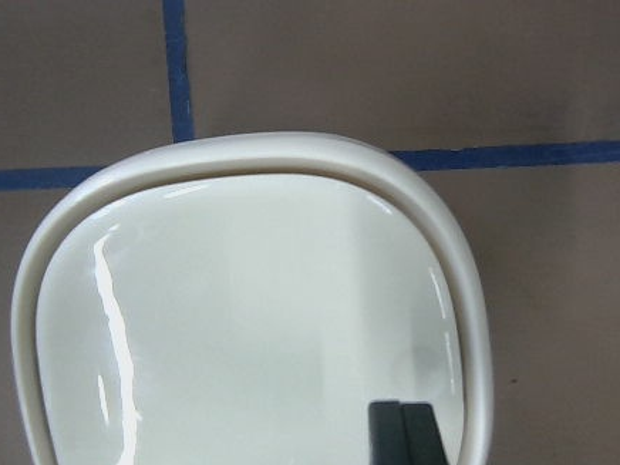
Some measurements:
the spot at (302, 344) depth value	18.8 centimetres
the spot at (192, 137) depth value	30.5 centimetres
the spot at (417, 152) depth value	29.8 centimetres
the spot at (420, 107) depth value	29.4 centimetres
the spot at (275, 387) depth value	19.2 centimetres
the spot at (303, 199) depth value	17.7 centimetres
